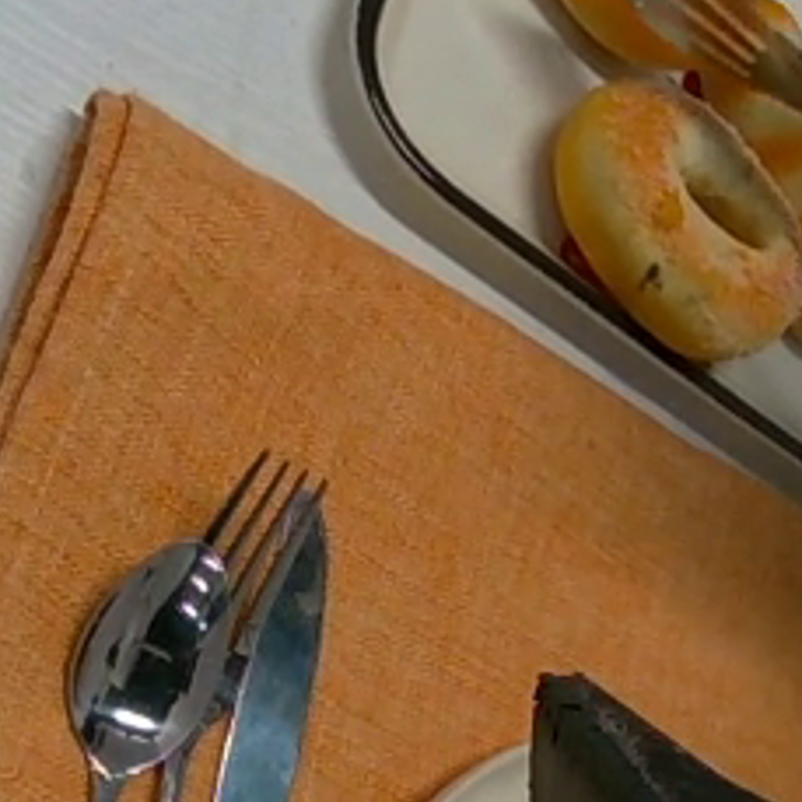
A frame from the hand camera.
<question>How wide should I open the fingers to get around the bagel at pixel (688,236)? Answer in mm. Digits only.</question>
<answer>96</answer>
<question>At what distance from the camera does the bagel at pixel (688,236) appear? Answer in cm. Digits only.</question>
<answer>41.0</answer>
